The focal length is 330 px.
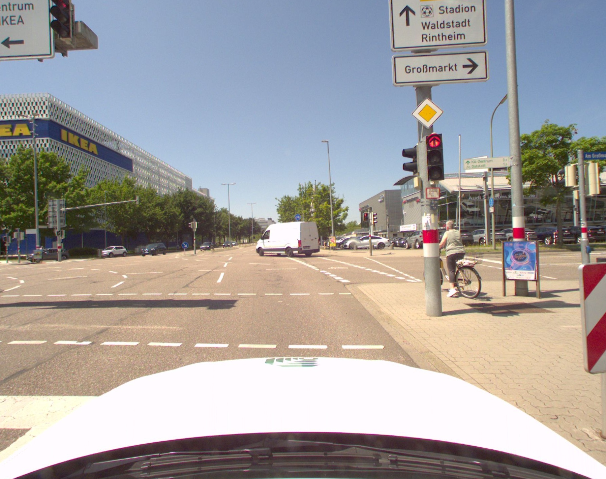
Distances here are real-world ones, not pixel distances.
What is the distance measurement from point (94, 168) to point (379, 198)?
66.1 m

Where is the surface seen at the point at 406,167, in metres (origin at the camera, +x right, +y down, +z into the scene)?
(2.01, -1.39, 6.42)

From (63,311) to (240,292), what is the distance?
3936mm

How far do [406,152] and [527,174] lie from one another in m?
17.8

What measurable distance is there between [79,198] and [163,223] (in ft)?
85.0

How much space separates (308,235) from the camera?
2288 centimetres

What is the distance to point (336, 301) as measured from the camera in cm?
750

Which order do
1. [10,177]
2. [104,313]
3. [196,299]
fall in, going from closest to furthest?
[104,313]
[196,299]
[10,177]

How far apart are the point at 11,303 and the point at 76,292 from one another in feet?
4.93

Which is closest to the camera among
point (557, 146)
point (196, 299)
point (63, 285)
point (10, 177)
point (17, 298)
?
point (196, 299)

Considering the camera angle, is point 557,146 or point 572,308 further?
point 557,146

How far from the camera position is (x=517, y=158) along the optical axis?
2321 centimetres

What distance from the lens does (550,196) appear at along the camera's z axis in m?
22.6

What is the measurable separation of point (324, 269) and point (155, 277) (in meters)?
6.87

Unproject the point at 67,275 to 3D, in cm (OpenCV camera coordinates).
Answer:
(-1075, 165, 1443)

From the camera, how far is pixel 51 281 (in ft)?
40.1

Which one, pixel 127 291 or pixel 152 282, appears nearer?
pixel 127 291

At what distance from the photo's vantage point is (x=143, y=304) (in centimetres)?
725

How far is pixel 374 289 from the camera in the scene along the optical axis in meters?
8.87

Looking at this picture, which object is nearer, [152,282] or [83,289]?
[83,289]

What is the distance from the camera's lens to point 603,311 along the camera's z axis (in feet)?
20.3

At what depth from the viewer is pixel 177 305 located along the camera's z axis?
714 centimetres

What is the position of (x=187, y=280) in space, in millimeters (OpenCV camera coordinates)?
(-4023, 1419, 11235)
